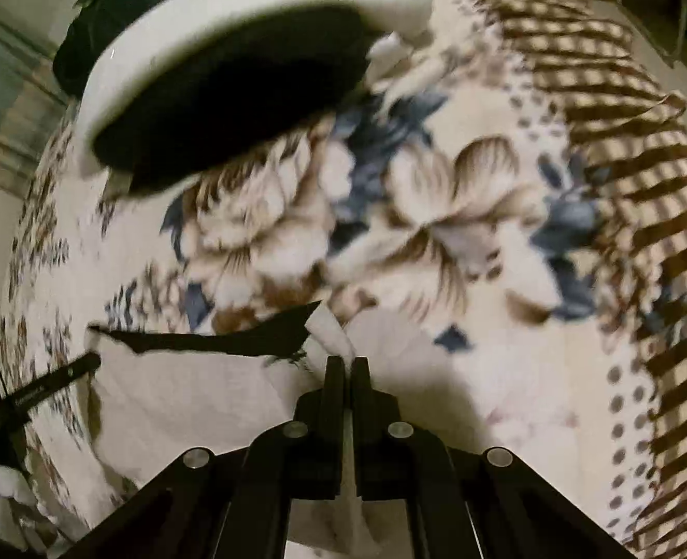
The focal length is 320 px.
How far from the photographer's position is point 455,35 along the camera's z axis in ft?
0.785

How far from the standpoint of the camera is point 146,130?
26.5cm

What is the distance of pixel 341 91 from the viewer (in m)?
0.260

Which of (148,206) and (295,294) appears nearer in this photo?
(295,294)

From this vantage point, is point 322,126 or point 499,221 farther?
point 322,126

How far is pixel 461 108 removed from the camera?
0.226 m

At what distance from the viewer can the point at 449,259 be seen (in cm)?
21.2

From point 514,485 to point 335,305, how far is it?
7.52 inches

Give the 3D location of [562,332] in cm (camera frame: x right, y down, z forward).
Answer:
(14.4, 3.4, 17.3)

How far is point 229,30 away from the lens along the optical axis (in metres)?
0.198

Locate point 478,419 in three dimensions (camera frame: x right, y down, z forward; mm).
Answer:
(88, 90, 180)

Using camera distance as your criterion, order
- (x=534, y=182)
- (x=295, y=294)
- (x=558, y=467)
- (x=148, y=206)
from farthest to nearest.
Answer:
(x=148, y=206) > (x=295, y=294) > (x=534, y=182) > (x=558, y=467)

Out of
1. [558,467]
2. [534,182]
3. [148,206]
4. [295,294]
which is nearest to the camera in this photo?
[558,467]

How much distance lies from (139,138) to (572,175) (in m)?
0.411

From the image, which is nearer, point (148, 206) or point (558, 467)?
point (558, 467)

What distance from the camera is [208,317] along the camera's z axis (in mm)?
278

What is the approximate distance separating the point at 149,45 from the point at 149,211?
0.705 feet

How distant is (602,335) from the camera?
0.525 ft

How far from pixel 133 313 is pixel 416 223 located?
1.095 ft

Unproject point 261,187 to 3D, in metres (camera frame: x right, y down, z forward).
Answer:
(-0.076, -0.086, 0.285)

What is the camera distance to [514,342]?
7.25 inches

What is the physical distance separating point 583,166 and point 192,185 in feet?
1.265

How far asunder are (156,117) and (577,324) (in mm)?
405
